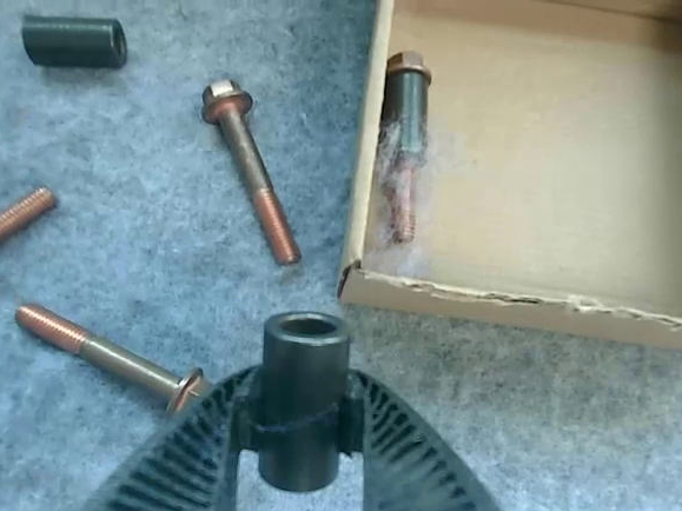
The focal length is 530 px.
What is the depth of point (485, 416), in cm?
19.5
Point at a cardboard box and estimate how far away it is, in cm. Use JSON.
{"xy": [555, 229], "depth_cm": 21.3}
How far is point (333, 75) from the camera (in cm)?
22.5
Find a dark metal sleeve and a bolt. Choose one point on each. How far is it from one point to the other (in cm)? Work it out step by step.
Dark metal sleeve: at (58, 41), depth ~ 20.5 cm
Bolt: at (227, 103), depth ~ 20.4 cm
Offset in the image plane ~ 6.9 cm
Depth offset = 20.5 - 20.4 = 0.1 cm
Straight-line distance = sqrt(offset in the image plane**2 + depth offset**2) = sqrt(6.9**2 + 0.1**2) = 6.9 cm
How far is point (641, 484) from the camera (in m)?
0.193
